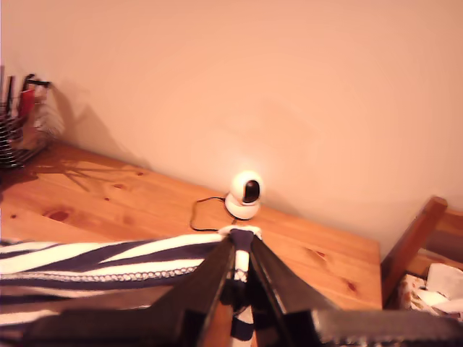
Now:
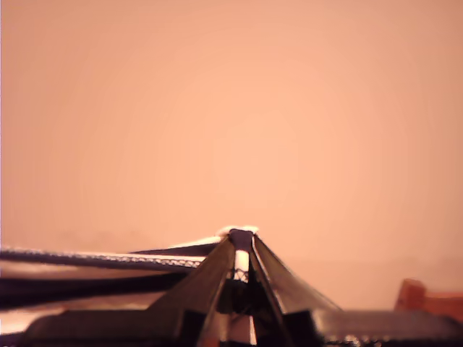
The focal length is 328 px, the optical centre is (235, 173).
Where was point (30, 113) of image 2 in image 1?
[144, 20]
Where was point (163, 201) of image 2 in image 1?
[243, 107]
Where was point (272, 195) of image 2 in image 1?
[335, 116]
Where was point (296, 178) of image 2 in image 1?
[360, 105]
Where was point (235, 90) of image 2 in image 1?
[321, 19]
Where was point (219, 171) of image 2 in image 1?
[294, 90]
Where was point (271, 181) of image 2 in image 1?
[337, 104]
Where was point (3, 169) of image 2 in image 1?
[122, 64]
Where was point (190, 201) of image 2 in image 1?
[265, 110]
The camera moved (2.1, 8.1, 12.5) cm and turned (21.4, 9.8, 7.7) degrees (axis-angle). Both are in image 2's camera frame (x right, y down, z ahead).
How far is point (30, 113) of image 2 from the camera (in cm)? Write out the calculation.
In image 1: (144, 20)
Lens distortion: small
Corrected for the turn = (144, 20) rotated by (-21.4, -9.8, -7.7) degrees = (79, 164)
Parallax in y = 164 - 113 = 51 px
Pixels from centre = 164 - 173 = -9 px
Depth = (focal length * move down - pixels from centre * move ahead) / parallax = (328 * 8.1 - (-9) * 12.5) / 51 = (2656.8 - (-112.5)) / 51 = 2769.3 / 51 = 54.3 cm
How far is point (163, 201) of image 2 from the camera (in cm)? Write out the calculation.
In image 1: (243, 107)
Lens distortion: small
Corrected for the turn = (243, 107) rotated by (-21.4, -9.8, -7.7) degrees = (185, 234)
Parallax in y = 234 - 201 = 33 px
Pixels from centre = 234 - 173 = 61 px
Depth = (focal length * move down - pixels from centre * move ahead) / parallax = (328 * 8.1 - 61 * 12.5) / 33 = (2656.8 - 762.5) / 33 = 1894.3 / 33 = 57.4 cm
